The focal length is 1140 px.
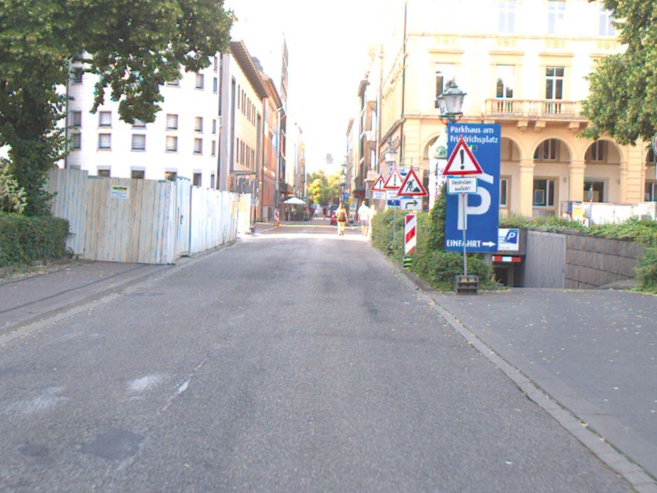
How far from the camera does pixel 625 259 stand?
26.9 meters

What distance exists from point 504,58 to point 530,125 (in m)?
4.46

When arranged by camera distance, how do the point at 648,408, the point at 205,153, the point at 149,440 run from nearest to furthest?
1. the point at 149,440
2. the point at 648,408
3. the point at 205,153

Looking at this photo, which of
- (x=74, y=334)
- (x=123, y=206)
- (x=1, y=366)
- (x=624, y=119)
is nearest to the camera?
(x=1, y=366)

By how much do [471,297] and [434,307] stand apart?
202cm

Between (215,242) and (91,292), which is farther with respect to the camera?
(215,242)

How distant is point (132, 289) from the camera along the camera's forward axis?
22110 millimetres

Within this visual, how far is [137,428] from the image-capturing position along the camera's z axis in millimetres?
8153

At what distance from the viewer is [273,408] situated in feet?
29.8

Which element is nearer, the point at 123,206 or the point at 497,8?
the point at 123,206

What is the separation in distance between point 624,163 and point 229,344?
64050 mm

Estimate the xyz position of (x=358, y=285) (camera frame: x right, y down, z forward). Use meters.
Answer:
(0.66, 0.79, 24.77)

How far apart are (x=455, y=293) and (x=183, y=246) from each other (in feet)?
40.0

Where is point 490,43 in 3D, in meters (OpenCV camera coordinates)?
(10.36, -12.42, 73.34)

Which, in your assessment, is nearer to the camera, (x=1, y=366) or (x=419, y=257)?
(x=1, y=366)

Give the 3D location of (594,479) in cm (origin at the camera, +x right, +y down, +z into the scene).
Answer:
(168, 140, 729)

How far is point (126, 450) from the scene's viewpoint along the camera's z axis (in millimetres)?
7358

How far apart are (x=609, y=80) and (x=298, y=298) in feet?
65.2

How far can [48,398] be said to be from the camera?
9.36 meters

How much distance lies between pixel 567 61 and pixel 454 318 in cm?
5866

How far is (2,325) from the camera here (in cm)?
1393

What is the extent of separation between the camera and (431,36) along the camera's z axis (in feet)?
240

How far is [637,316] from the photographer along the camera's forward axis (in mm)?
17522
